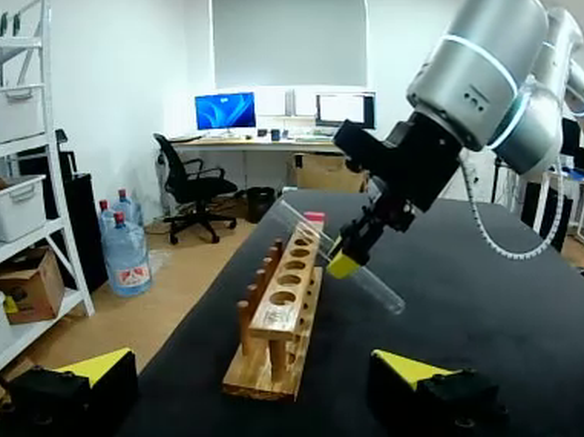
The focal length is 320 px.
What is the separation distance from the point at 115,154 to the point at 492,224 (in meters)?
2.453

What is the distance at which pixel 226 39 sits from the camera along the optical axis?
269.4 cm

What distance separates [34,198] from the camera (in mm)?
1062

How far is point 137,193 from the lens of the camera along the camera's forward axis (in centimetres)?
252.6

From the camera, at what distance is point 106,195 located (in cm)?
217.5

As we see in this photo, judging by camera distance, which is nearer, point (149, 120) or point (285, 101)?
point (149, 120)

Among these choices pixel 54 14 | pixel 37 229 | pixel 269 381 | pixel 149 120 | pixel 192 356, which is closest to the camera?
pixel 269 381

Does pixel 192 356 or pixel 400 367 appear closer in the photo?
pixel 400 367

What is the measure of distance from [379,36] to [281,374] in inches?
112.96

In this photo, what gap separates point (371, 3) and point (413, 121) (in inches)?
109.45

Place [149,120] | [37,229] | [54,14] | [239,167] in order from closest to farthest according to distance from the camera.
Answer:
1. [37,229]
2. [54,14]
3. [149,120]
4. [239,167]

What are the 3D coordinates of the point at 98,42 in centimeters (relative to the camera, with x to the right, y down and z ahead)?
(-135.7, -133.4, 180.0)

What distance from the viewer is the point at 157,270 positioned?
1973 mm

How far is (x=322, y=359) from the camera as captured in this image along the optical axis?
30.9cm

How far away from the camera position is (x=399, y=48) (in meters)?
2.418

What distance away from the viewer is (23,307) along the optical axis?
1.052 m

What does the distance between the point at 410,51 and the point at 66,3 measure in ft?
8.812

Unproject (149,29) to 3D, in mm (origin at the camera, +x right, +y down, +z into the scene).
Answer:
(-1177, -1678, 2273)

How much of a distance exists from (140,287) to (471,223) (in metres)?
1.696

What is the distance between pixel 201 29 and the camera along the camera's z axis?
270.3cm

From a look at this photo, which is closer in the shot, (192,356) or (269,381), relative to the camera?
(269,381)

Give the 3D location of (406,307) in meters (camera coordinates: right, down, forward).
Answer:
(0.154, 0.114, 0.397)

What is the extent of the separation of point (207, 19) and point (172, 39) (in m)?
0.399
